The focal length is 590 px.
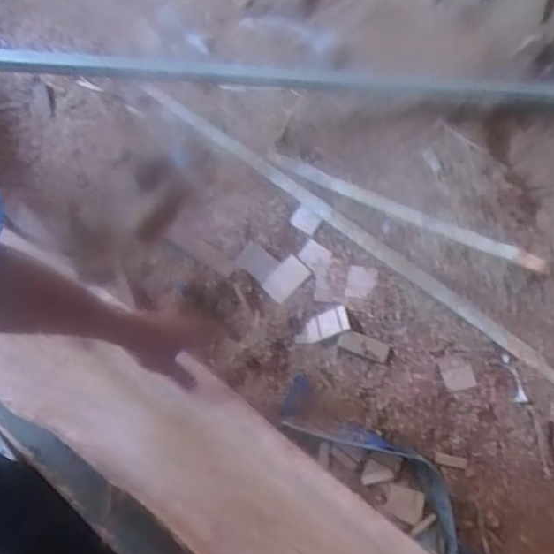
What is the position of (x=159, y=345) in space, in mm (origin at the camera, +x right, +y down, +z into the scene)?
(-146, 85, 742)

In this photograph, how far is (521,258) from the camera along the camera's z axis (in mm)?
1355

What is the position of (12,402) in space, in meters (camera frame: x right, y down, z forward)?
(-0.343, 0.163, 0.776)

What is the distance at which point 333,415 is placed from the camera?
4.349ft

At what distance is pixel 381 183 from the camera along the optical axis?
1531mm

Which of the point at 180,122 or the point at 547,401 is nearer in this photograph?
the point at 547,401

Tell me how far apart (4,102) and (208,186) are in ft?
2.142

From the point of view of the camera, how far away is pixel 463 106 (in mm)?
1852

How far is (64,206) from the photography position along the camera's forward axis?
156.2 cm

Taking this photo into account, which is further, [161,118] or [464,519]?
[161,118]

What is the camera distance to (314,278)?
145.0 cm

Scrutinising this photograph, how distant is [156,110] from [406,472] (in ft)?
3.836

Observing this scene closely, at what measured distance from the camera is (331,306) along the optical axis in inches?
55.16

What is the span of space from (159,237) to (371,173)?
0.569 metres

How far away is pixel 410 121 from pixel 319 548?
1172 mm

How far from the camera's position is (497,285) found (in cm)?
134.3

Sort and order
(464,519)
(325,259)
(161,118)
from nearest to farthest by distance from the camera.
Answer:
1. (464,519)
2. (325,259)
3. (161,118)

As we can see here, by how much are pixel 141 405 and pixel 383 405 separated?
26.94 inches

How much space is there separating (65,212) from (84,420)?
0.908m

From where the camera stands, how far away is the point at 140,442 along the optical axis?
2.459 feet

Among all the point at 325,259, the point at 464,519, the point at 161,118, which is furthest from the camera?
the point at 161,118

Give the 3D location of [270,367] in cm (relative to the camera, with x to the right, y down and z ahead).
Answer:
(-1.4, 21.0, 138.3)

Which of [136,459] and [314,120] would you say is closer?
[136,459]
